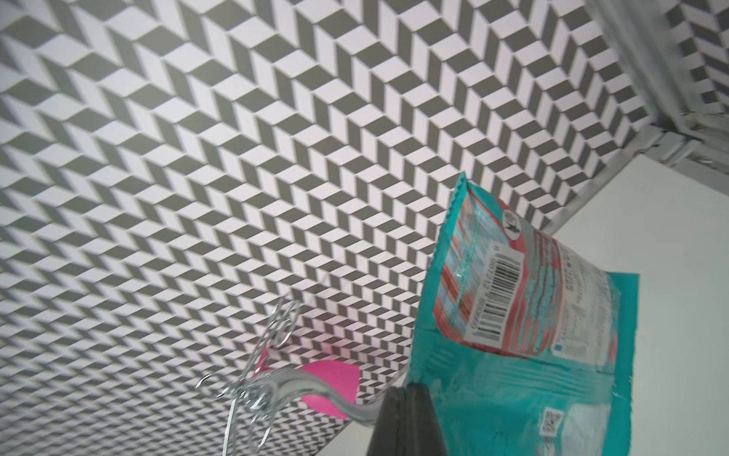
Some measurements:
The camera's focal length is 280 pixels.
**Question:** I wonder if the surface at column 657, row 7 is further away from the camera than the surface at column 393, row 335. (Y/N)
**Answer:** N

**Question:** The surface at column 127, row 169 is how far from the camera in centimetres?
**Answer:** 31.3

**Question:** From the camera's point of view, is the surface at column 585, row 196 more than 27 centimeters away? (Y/N)
**Answer:** Y

**Question:** So is the surface at column 666, row 79 further from the camera than 72 centimeters, would you say? (Y/N)
**Answer:** N

**Question:** Depth of the surface at column 321, row 49 from the viewer in centimetres?
**Answer:** 26.8

